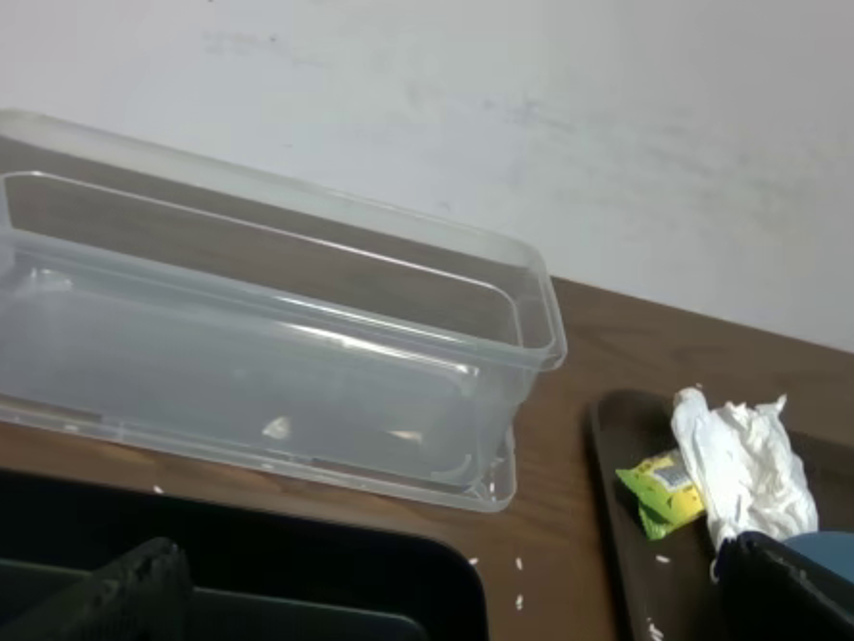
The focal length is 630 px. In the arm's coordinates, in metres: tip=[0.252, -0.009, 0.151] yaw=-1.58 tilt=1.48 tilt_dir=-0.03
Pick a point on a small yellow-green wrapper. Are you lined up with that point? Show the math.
Small yellow-green wrapper: pixel (660, 489)
Spot straight below the gripper: below the image
Gap right in the image ≈ 0.160 m
Gap up in the image ≈ 0.190 m
Image right, in the arm's axes = (cos(yaw), sin(yaw)) = (cos(-1.58), sin(-1.58)) = (-0.009, -1.000)
Image up, in the arm's axes = (-sin(yaw), cos(yaw)) = (1.000, -0.009)
Move = gap right · image right + gap up · image up = 0.160 · (-0.009, -1.000) + 0.190 · (1.000, -0.009) = (0.189, -0.162) m
Goal = tip + move = (0.252, -0.009) + (0.189, -0.162) = (0.441, -0.171) m
Length of the move = √(0.189² + (-0.162)²) = 0.249 m
Lined up (within 0.02 m)? 0.249 ≥ 0.02, so no
